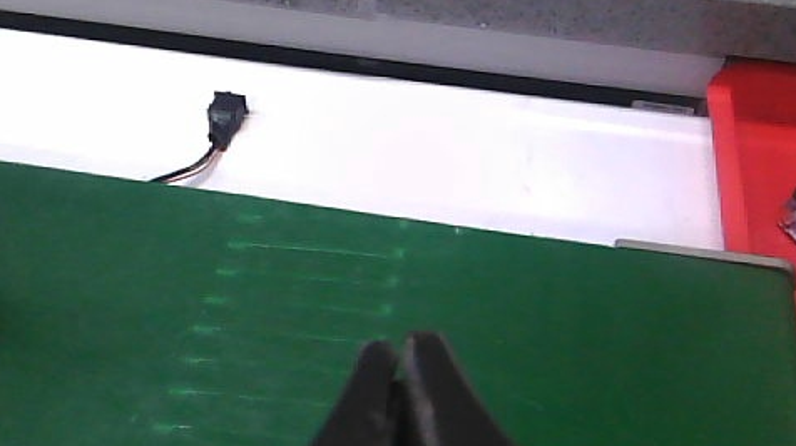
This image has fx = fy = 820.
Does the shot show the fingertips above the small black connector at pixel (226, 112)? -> No.
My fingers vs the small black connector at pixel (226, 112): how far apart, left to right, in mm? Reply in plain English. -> Just about 112 mm to the left.
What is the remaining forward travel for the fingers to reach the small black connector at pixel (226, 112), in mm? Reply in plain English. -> The small black connector at pixel (226, 112): 402 mm.
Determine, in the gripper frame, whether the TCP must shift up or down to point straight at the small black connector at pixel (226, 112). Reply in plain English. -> Move the gripper down.
